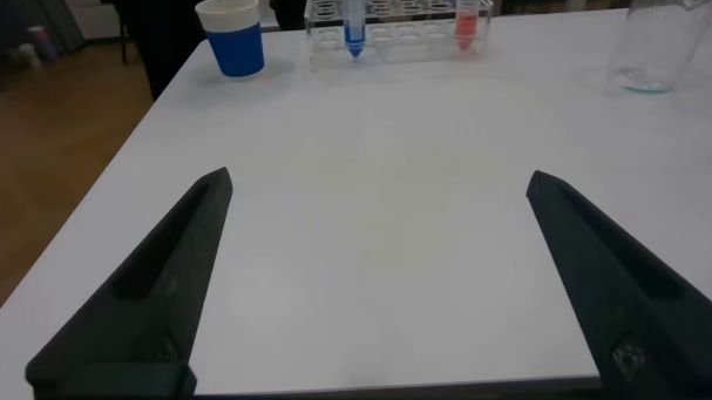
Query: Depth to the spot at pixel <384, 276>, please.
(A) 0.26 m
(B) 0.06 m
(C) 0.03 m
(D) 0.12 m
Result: (A)
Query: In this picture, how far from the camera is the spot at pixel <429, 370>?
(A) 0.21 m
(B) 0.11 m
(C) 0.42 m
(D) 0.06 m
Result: (A)
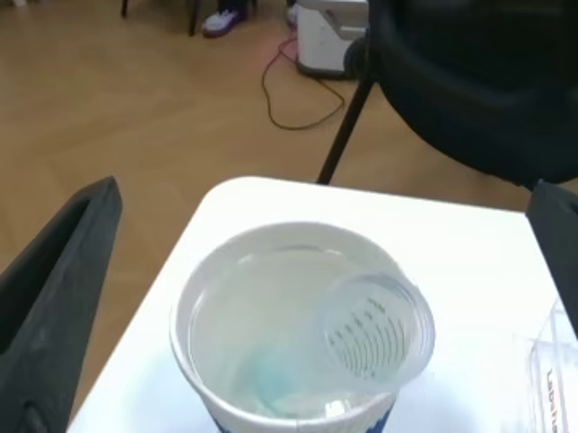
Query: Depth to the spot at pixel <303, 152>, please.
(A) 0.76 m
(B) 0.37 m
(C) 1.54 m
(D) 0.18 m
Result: (C)
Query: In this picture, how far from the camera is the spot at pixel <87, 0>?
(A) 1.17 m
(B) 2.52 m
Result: (B)
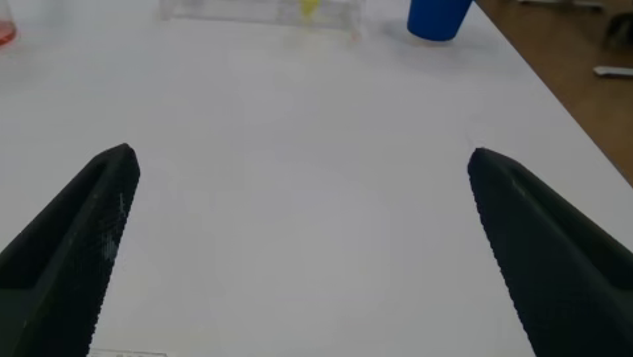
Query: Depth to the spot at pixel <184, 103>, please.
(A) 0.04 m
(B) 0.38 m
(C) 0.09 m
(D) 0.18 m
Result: (B)
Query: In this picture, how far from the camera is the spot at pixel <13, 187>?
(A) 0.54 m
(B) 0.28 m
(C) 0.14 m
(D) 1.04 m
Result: (B)
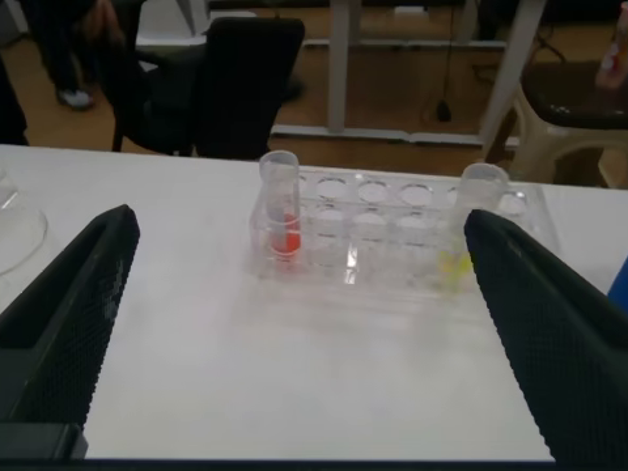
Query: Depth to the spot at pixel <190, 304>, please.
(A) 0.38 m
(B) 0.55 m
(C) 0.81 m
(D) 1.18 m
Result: (A)
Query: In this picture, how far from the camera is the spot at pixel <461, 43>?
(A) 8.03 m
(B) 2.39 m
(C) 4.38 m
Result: (B)
